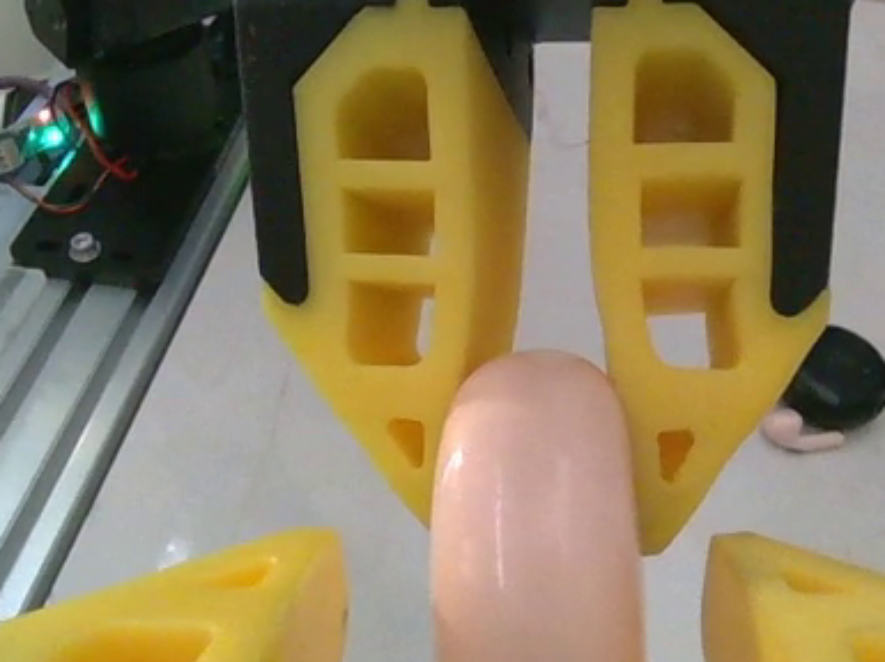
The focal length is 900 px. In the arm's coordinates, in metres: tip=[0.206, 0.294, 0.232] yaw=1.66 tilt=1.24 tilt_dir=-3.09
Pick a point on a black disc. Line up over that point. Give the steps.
Black disc: pixel (842, 387)
Where the gripper would land: (525, 574)
Gap right in the picture ≈ 0.149 m
Gap up in the picture ≈ 0.176 m
Picture right, in the arm's axes = (cos(yaw), sin(yaw)) = (cos(1.66), sin(1.66)) = (-0.089, 0.996)
Picture up, in the arm's axes = (-sin(yaw), cos(yaw)) = (-0.996, -0.089)
Move = gap right × picture right + gap up × picture up = 0.149 × (-0.089, 0.996) + 0.176 × (-0.996, -0.089) = (-0.189, 0.133) m
New position = tip + move = (0.206, 0.294) + (-0.189, 0.133) = (0.017, 0.427) m
Distance to move = √((-0.189)² + 0.133²) = 0.231 m
Already lined up (within 0.02 m)? 0.231 ≥ 0.02, so no
